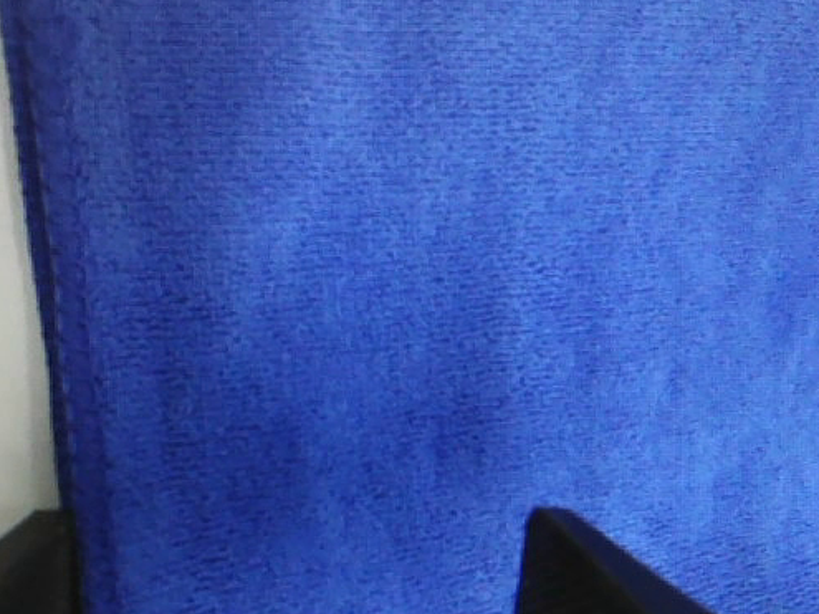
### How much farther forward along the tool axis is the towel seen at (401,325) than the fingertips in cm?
2.7

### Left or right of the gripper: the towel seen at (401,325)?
right

